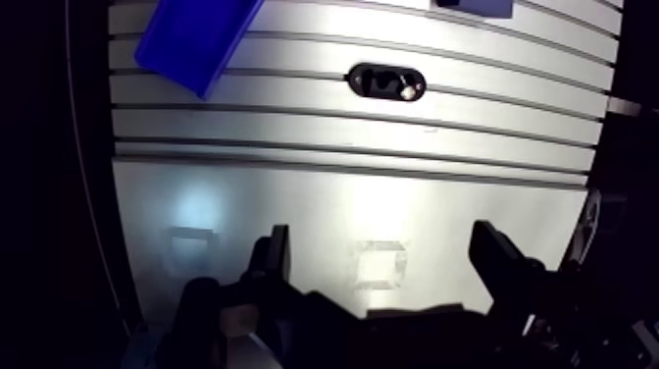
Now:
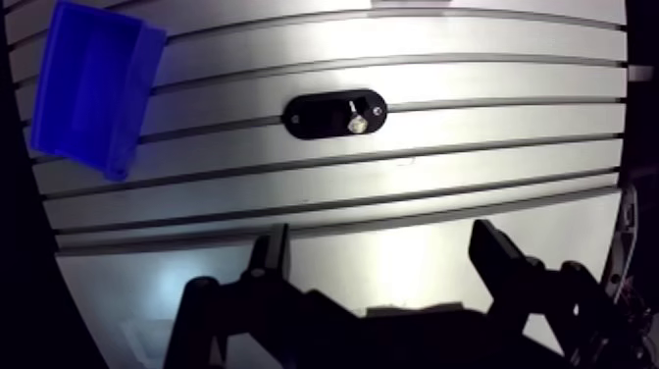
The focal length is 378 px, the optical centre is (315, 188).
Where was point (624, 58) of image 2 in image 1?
[608, 88]
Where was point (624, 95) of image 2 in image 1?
[602, 116]
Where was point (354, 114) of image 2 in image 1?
[405, 85]
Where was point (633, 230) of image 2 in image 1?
[593, 225]
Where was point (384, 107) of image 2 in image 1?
[424, 85]
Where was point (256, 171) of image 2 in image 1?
[315, 113]
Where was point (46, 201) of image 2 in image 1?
[115, 110]
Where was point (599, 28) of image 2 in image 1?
[593, 62]
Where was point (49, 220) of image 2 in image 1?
[113, 127]
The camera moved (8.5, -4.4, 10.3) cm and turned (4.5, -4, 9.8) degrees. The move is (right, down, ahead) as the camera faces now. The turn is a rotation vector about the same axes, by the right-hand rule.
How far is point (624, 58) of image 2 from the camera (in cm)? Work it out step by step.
Match in image 1: (608, 88)
Lens distortion: too large to triangulate
Depth by eye ≈ 35.4 cm
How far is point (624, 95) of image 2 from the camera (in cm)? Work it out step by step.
Match in image 1: (602, 116)
Lens distortion: too large to triangulate
Depth by eye ≈ 37.2 cm
